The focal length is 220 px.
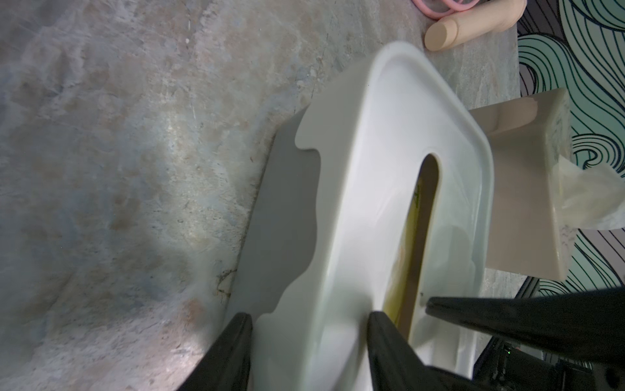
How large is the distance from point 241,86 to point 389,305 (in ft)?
0.449

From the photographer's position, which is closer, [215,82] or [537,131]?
[215,82]

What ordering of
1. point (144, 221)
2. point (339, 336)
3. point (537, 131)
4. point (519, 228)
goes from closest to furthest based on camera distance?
point (339, 336) → point (144, 221) → point (537, 131) → point (519, 228)

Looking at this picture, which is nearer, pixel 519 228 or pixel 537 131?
pixel 537 131

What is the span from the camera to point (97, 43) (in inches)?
3.59

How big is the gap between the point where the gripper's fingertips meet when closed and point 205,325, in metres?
0.062

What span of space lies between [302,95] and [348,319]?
12.6cm

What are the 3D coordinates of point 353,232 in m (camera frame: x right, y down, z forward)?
(0.017, 0.011, 0.082)

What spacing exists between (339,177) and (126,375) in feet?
0.422

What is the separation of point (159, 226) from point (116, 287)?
0.029m

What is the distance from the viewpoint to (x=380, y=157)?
0.295ft

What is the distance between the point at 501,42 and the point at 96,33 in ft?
1.585

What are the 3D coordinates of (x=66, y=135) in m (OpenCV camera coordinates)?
(-0.097, -0.024, 0.088)

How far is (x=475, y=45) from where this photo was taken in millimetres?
280

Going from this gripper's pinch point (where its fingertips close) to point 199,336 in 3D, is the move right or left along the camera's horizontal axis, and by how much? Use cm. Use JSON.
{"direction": "left", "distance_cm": 5.8}

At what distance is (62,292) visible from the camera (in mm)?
89

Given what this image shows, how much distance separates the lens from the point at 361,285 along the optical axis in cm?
8.6

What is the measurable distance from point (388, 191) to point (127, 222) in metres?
0.117

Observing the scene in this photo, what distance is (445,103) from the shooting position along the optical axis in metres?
0.117

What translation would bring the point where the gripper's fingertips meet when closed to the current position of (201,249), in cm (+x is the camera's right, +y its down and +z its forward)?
(-5.7, -2.6, 2.1)

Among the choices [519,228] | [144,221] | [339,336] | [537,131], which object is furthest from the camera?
[519,228]

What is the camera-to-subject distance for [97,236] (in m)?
0.094

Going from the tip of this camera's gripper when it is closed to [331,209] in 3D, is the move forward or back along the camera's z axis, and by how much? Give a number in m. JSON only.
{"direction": "back", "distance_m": 0.018}

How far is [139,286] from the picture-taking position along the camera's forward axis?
102mm

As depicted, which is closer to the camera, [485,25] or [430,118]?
[430,118]

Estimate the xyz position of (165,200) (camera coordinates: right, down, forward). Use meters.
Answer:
(-0.069, 0.000, 0.106)

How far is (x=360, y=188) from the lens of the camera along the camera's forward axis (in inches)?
3.32
